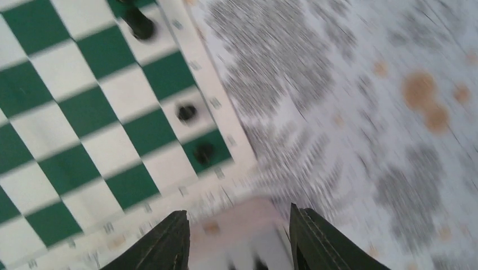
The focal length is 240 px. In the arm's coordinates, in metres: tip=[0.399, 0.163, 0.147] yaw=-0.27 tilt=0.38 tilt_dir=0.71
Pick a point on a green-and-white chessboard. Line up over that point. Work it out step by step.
Green-and-white chessboard: pixel (102, 171)
Going straight down, the gripper lands at: (215, 155)
Gap right in the image ~ -0.100 m
Gap up in the image ~ -0.010 m
Image right, in the arm's axes = (cos(yaw), sin(yaw)) = (cos(-0.27), sin(-0.27)) = (0.964, -0.267)
Image up, in the arm's axes = (-sin(yaw), cos(yaw)) = (0.267, 0.964)
Move = gap right * image right + gap up * image up = -0.100 * (0.964, -0.267) + (-0.010) * (0.267, 0.964) = (-0.099, 0.017) m
Goal = tip + move = (0.399, 0.163) + (-0.099, 0.017) = (0.300, 0.180) m
Length of the move = sqrt((-0.099)**2 + 0.017**2) = 0.100 m
Lined up already (within 0.02 m)? 0.100 >= 0.02, so no
